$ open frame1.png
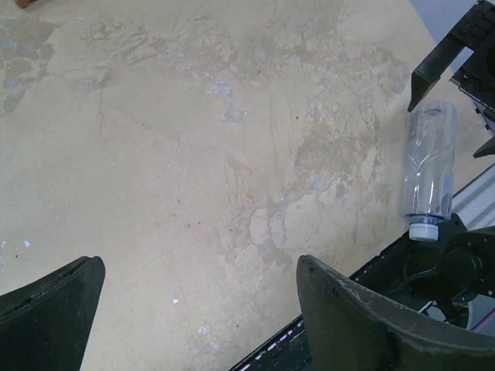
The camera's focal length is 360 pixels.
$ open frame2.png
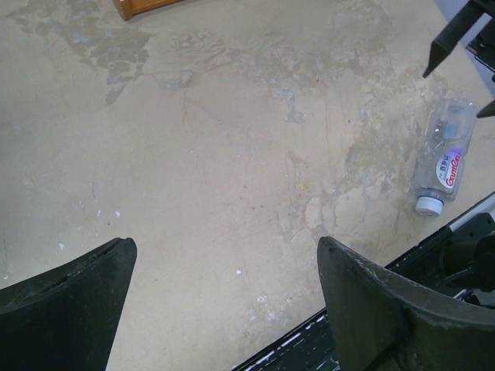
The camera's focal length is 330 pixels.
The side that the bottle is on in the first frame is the right.
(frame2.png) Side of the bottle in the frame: right.
